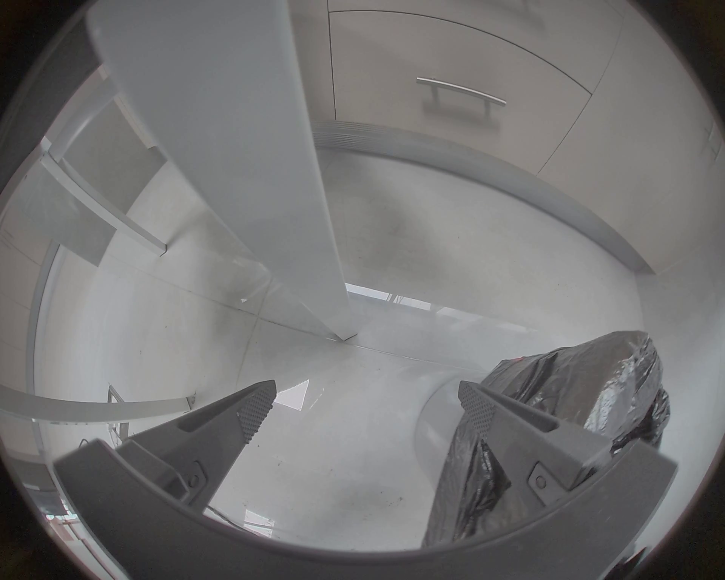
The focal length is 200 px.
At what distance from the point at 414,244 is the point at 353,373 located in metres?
0.25

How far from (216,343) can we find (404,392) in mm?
322

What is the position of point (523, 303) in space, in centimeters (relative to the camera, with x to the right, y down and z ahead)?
(32.1, 2.9, 31.8)

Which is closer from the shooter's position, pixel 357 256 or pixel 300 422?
pixel 300 422

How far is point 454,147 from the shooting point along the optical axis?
344 mm

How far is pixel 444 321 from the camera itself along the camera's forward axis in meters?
0.31

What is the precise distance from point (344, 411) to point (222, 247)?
15.25 inches

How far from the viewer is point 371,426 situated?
250 mm

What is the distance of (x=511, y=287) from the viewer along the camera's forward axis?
330 millimetres

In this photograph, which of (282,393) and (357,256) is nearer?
(282,393)

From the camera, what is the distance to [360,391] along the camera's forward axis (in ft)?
0.88

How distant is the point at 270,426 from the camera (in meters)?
0.24

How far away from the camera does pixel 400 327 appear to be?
303 millimetres

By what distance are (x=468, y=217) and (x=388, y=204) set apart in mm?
181

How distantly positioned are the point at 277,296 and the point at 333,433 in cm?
23.5

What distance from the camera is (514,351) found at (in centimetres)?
28.8

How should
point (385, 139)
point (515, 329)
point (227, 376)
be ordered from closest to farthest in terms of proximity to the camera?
1. point (227, 376)
2. point (515, 329)
3. point (385, 139)

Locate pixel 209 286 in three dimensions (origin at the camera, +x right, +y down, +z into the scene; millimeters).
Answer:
(-296, -5, 319)

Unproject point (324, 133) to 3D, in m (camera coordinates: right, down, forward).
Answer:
(-0.097, -0.400, 0.416)

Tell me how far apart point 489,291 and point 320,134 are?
1.778ft

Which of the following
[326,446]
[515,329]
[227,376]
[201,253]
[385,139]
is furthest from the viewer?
[385,139]

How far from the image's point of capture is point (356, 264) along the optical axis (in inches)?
13.39

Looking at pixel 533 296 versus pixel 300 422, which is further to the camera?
pixel 533 296
